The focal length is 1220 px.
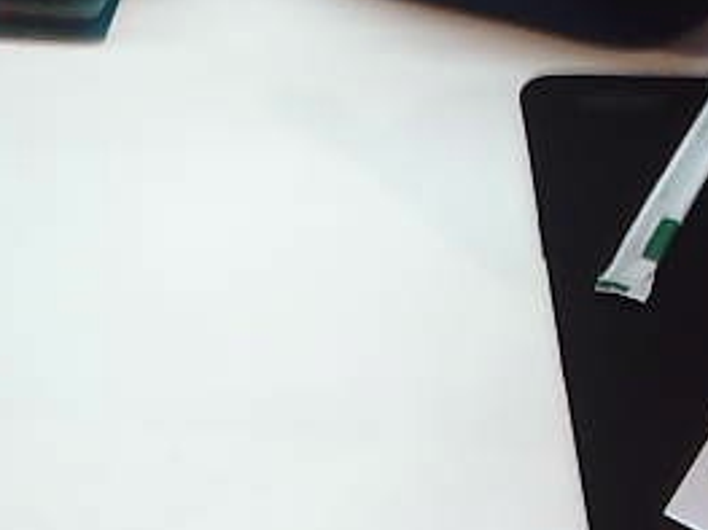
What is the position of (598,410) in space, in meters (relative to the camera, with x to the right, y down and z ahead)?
(0.080, 0.048, 0.426)

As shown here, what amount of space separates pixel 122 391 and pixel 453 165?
0.179 m

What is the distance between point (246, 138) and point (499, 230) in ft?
0.395

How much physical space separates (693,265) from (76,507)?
24.3cm

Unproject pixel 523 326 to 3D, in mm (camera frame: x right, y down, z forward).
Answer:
(61, 22, 457)

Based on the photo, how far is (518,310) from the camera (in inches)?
18.23

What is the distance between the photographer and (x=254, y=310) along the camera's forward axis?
1.510ft

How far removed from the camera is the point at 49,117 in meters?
0.548

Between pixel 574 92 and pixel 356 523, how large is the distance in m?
0.249

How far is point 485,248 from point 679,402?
96mm

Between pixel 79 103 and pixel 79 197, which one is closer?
pixel 79 197

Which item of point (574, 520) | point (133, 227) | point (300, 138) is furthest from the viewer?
point (300, 138)

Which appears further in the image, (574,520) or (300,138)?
(300,138)

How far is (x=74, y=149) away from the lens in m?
0.531

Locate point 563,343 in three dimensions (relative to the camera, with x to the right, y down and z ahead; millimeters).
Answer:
(73, 27, 449)

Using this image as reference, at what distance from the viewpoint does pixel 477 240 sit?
0.492 metres

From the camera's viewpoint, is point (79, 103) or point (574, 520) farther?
point (79, 103)

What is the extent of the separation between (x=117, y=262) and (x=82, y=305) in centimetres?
2.6

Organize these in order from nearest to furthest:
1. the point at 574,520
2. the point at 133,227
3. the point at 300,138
the point at 574,520, the point at 133,227, the point at 300,138

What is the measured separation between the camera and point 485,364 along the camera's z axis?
1.456ft

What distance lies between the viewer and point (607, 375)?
17.26 inches

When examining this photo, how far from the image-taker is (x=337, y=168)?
0.524 m

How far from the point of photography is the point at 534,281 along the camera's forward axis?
476 mm
